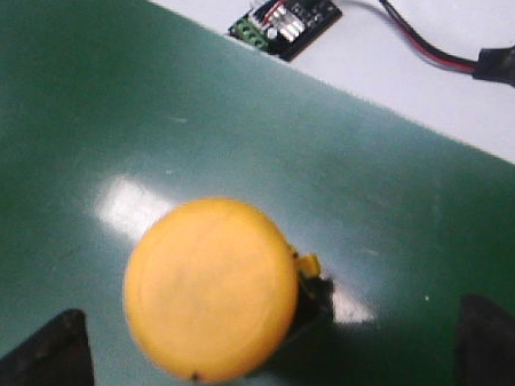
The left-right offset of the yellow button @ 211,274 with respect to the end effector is 1.5 cm left.
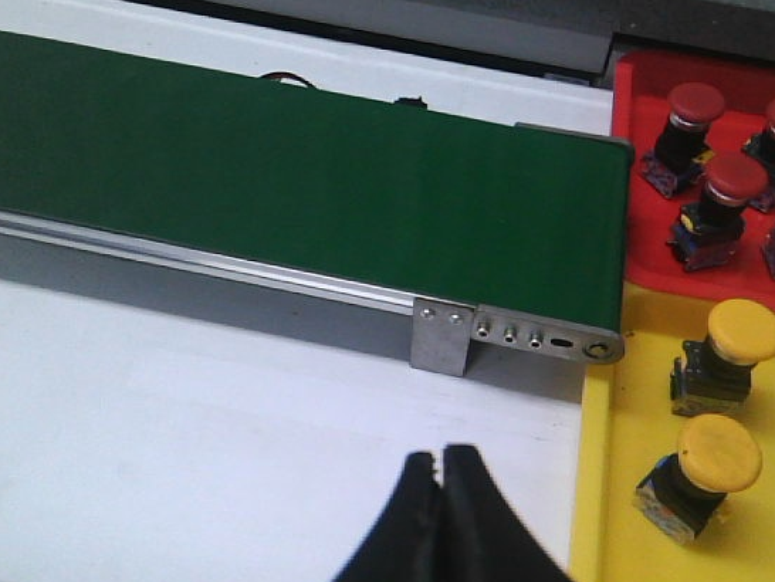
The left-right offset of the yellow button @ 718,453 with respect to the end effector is 12.5 cm right.
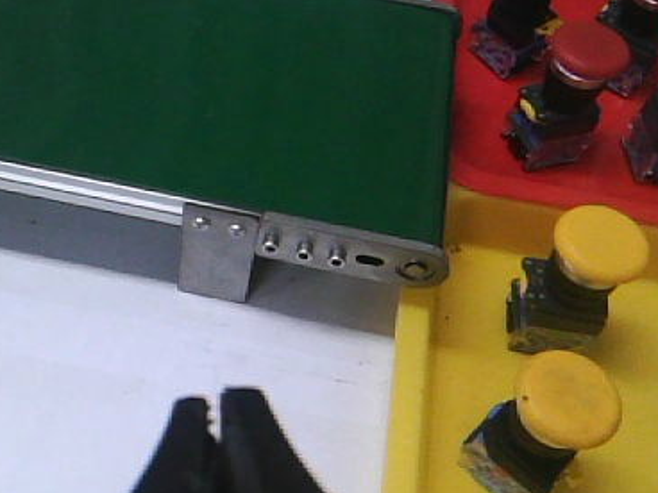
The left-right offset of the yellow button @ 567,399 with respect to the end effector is 12.5 cm right.
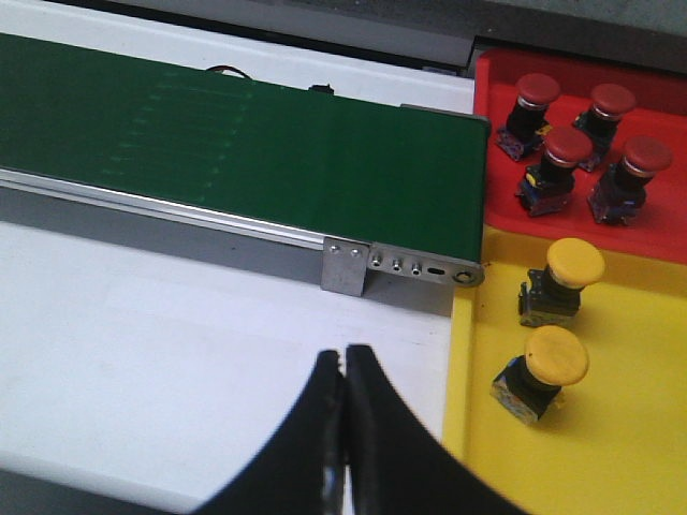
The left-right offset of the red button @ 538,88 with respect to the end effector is 16.8 cm right.
